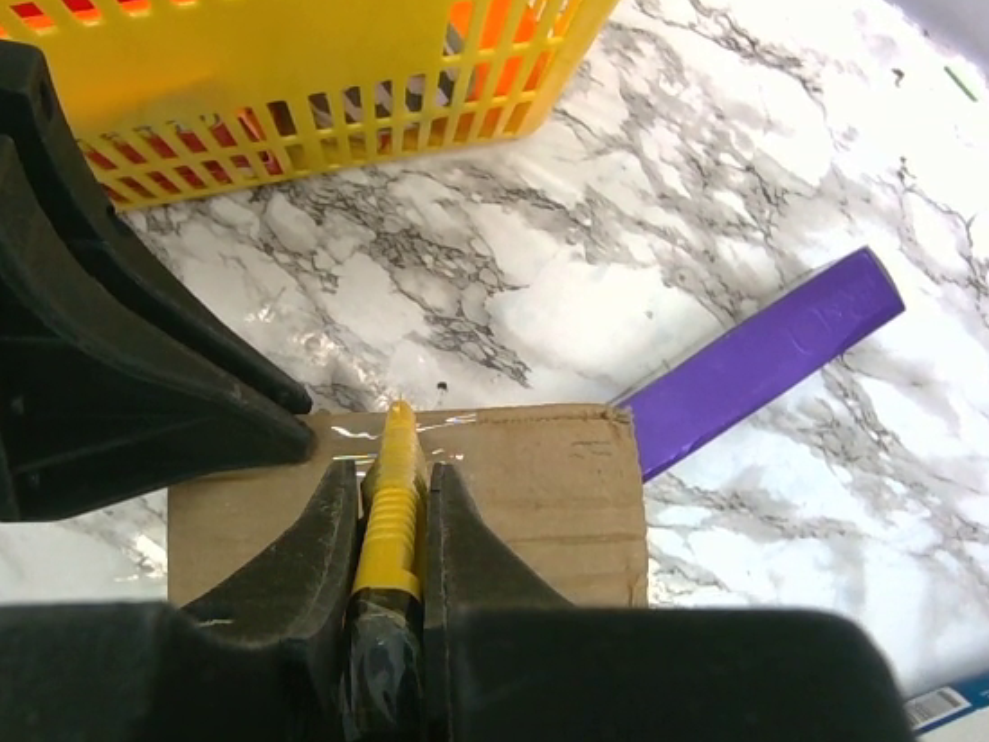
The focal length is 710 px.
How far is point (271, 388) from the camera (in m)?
0.205
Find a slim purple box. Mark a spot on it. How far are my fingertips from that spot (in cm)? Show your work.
Where the fingertips would meet: pixel (401, 481), depth: about 14.9 cm
Slim purple box: pixel (771, 352), depth: about 35.2 cm
Ahead = object depth - fingertip depth = 35.2 - 14.9 = 20.3 cm
Right of the fingertips: about 17.7 cm
Down from the fingertips: about -3.7 cm
Straight-line distance = sqrt(ahead^2 + right^2 + down^2) = sqrt(20.3^2 + 17.7^2 + (-3.7)^2) = 27.2 cm
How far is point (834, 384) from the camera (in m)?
0.399
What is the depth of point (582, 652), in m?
0.033
